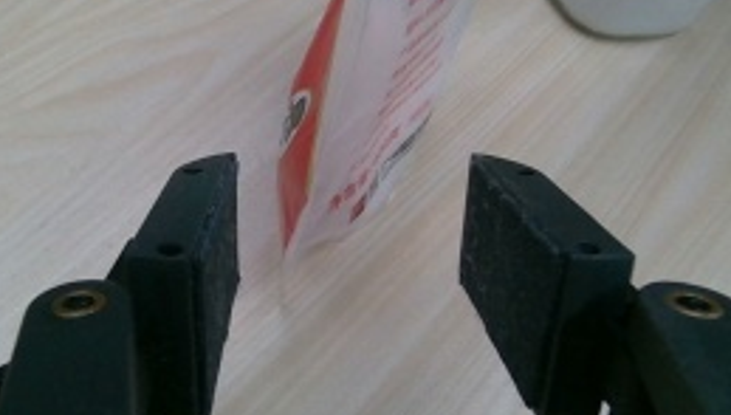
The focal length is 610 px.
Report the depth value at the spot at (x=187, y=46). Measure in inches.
Approximately 9.4 in
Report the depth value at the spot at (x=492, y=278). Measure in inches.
Approximately 4.1 in
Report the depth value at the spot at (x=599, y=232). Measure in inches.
Approximately 3.4 in
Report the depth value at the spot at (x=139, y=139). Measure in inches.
Approximately 8.3 in
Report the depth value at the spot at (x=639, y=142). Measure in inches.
Approximately 10.5 in
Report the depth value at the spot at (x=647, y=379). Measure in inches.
Approximately 2.9 in
